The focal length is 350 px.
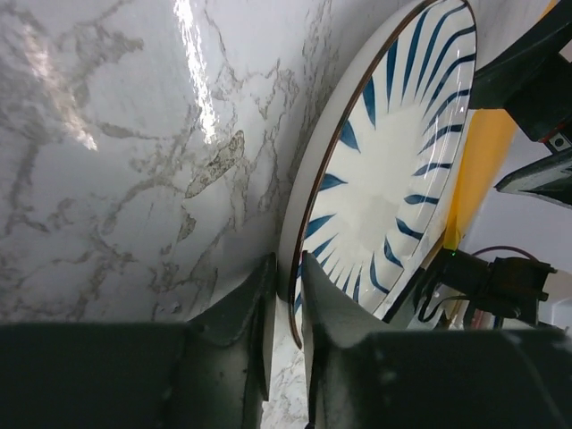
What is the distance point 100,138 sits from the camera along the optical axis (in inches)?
3.03

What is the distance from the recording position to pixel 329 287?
0.101m

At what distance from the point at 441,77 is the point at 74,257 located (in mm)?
208

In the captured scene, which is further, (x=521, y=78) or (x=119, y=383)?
(x=521, y=78)

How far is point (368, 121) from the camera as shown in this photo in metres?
0.161

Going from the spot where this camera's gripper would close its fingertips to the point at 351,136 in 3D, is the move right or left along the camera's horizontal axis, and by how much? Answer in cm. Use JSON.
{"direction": "right", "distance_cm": 2.8}

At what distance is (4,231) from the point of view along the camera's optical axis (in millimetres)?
69

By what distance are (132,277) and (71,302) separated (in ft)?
0.054

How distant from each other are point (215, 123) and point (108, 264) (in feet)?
0.158

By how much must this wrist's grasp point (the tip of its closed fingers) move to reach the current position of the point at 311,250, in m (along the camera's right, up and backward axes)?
(0.011, 0.003, -0.013)

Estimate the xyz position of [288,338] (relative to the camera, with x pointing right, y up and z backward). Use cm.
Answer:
(-0.2, -7.2, -20.6)

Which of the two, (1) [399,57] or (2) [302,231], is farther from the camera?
(1) [399,57]

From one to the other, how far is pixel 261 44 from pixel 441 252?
0.520 m

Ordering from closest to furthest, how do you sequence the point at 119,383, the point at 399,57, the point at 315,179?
the point at 119,383, the point at 315,179, the point at 399,57

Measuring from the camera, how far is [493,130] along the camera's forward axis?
472mm

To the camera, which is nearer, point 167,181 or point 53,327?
point 53,327

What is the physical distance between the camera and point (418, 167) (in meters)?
0.250

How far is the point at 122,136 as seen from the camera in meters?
0.081

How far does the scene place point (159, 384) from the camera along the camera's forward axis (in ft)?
0.100

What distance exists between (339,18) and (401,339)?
126 millimetres

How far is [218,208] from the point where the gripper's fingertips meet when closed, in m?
0.045

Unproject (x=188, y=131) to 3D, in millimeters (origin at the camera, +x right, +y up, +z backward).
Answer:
(-28, 23, -95)

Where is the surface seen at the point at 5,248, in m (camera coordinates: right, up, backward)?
(-0.058, -0.007, -0.070)

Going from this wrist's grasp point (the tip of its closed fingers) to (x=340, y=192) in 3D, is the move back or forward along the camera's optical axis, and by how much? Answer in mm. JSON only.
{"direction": "forward", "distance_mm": 20}

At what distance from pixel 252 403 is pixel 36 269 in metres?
0.056

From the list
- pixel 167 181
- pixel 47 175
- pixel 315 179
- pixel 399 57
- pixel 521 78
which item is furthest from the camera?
pixel 521 78

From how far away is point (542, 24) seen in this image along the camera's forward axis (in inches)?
9.25
